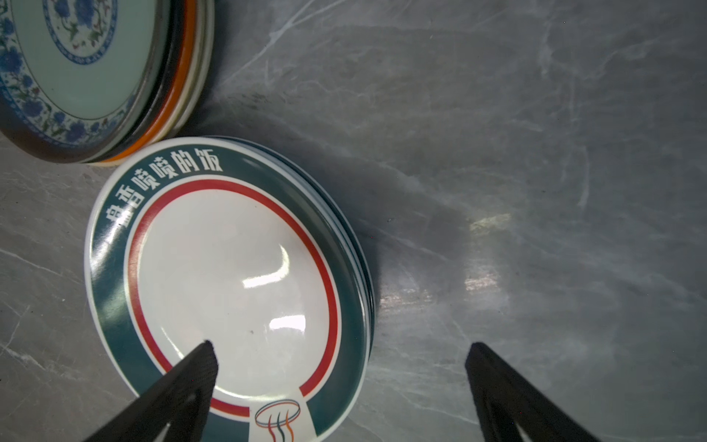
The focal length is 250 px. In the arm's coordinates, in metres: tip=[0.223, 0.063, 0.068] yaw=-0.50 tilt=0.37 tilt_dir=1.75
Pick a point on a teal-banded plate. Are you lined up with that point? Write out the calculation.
Teal-banded plate: at (219, 258)
Where the gripper would land: (356, 312)
Gap right in the image ≈ -0.083 m
Gap up in the image ≈ 0.016 m
Image right, in the arm's axes = (cos(yaw), sin(yaw)) = (cos(-0.50), sin(-0.50)) = (0.878, -0.479)
Image up, in the arm's axes = (-sin(yaw), cos(yaw)) = (0.479, 0.878)
Move = gap right · image right + gap up · image up = -0.083 · (0.878, -0.479) + 0.016 · (0.479, 0.878) = (-0.065, 0.054) m
New position = tip + move = (0.223, 0.063) + (-0.065, 0.054) = (0.158, 0.117) m
Length of the move = √((-0.065)² + 0.054²) = 0.085 m
Lined up (within 0.02 m)? 0.085 ≥ 0.02, so no
